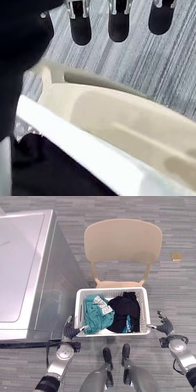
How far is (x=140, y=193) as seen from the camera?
138 millimetres

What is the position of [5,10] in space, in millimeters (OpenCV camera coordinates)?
(-19, -18, 53)

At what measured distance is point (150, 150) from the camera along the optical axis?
0.19 metres

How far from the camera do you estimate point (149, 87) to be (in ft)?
1.90

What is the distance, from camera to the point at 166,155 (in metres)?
0.19

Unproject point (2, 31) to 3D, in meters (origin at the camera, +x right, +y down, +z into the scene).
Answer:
(-0.021, -0.014, 0.056)

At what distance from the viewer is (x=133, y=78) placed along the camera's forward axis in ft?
2.01

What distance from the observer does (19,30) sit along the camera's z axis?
0.06 m

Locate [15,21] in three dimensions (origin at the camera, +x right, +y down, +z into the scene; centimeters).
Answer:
(-1.8, -1.7, 5.6)

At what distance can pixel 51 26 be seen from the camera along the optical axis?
0.234 feet

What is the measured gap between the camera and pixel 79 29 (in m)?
0.19

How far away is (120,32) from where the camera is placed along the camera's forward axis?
0.19 m
